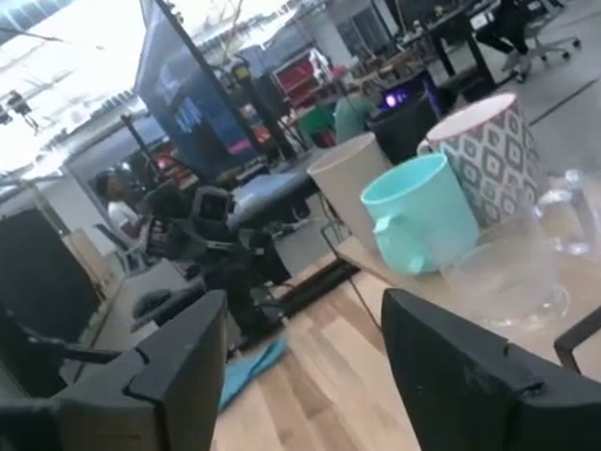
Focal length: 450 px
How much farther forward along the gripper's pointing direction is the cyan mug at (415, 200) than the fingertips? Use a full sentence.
The remaining forward travel before the fingers are even with the cyan mug at (415, 200) is 10.7 inches.
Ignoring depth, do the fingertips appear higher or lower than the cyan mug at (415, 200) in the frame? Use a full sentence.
In the frame, the fingertips appear lower than the cyan mug at (415, 200).
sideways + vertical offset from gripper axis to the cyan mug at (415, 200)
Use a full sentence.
It's 4.7 inches to the right and 2.2 inches down in the gripper's frame.
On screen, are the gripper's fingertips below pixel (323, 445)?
No.
